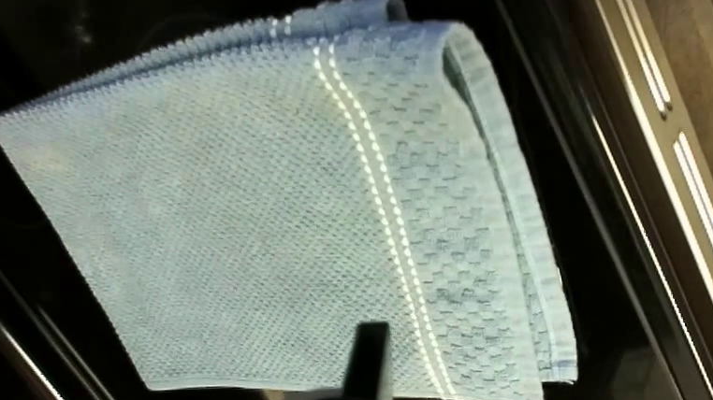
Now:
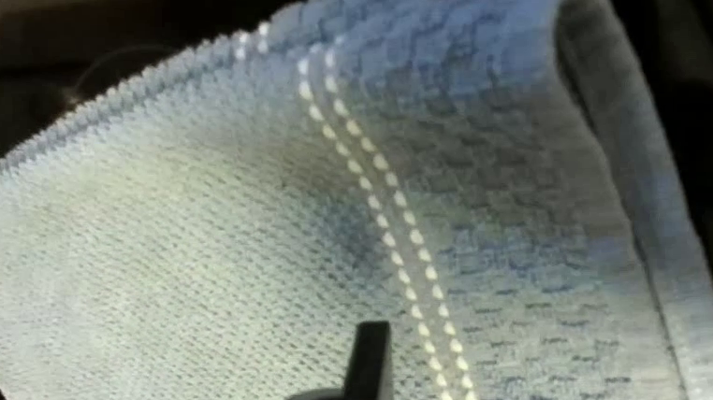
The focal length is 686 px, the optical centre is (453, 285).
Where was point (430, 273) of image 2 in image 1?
[383, 167]
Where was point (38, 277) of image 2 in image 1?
[110, 163]
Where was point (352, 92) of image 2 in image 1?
[343, 69]
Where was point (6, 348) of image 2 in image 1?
[73, 214]
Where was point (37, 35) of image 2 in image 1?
out of view
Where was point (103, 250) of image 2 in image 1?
[166, 147]
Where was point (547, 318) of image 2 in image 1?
[446, 195]
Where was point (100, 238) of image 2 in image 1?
[165, 138]
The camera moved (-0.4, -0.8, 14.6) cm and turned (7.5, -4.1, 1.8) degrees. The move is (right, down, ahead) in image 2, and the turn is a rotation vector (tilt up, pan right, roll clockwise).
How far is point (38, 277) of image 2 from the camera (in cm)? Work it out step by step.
Match in image 1: (110, 163)
Lens distortion: small
With the camera's turn undone = (110, 163) rotated by (-7.5, 4.1, -1.8) degrees = (171, 266)
Shift in x = 171 - 38 = 133 px
Pixels from centre = 171 - 453 = -282 px
Depth = (focal length * move right - pixels from centre * move ahead) / shift = (686 * (-0.4) - (-282) * 14.6) / 133 = (-274.4 - (-4117.2)) / 133 = 3842.8 / 133 = 28.9 cm
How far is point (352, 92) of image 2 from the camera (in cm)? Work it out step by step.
Match in image 1: (343, 69)
Lens distortion: small
With the camera's turn undone = (343, 69) rotated by (-7.5, 4.1, -1.8) degrees = (390, 168)
Shift in y = 168 - 92 = 76 px
Pixels from centre = 168 - 285 = -117 px
Depth = (focal length * move down - pixels from centre * move ahead) / shift = (686 * (-0.8) - (-117) * 14.6) / 76 = (-548.8 - (-1708.2)) / 76 = 1159.4 / 76 = 15.3 cm
